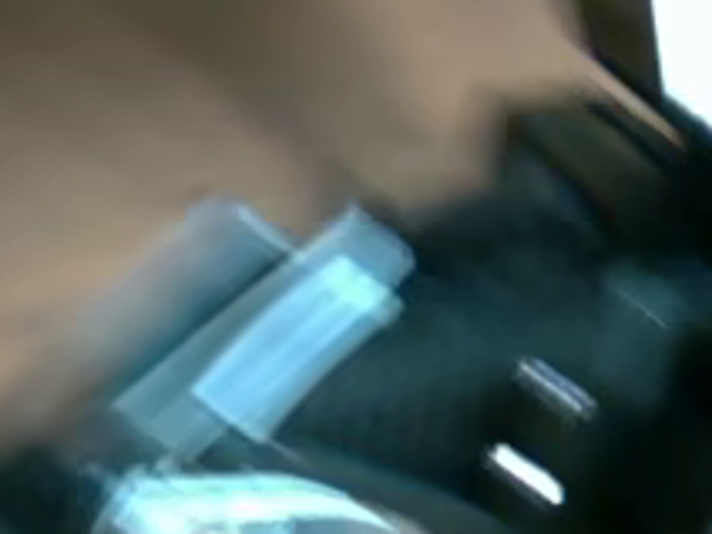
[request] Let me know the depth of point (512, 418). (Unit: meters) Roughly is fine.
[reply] Roughly 0.19 meters
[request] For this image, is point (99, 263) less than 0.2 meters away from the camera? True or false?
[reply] False
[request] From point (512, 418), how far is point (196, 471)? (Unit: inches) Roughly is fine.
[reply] Roughly 2 inches
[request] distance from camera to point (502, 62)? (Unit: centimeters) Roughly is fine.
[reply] Roughly 63 centimeters
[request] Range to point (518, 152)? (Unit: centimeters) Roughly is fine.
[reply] Roughly 21 centimeters
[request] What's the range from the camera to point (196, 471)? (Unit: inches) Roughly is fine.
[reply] Roughly 8 inches
